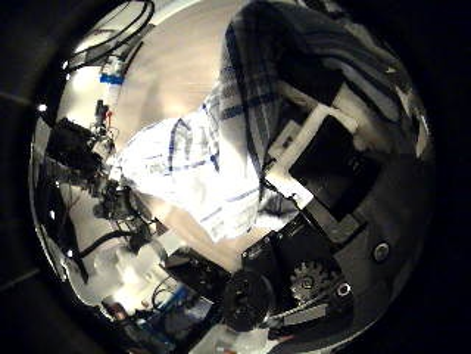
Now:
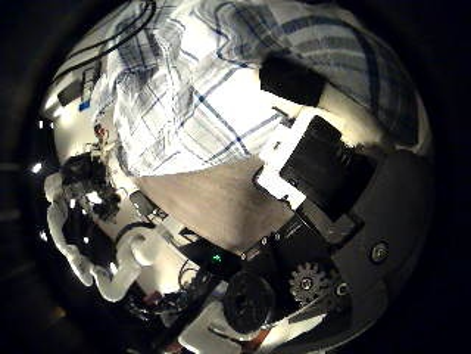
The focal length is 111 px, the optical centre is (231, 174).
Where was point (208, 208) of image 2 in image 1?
[252, 238]
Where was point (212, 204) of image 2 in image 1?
[261, 235]
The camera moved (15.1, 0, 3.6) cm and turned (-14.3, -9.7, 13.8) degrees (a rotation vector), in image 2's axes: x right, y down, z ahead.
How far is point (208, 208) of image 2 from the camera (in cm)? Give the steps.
In image 1: (252, 238)
Lens distortion: too large to triangulate
Depth by eye ≈ 19.4 cm
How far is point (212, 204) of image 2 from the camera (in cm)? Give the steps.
In image 1: (261, 235)
Lens distortion: too large to triangulate
Depth by eye ≈ 17.9 cm
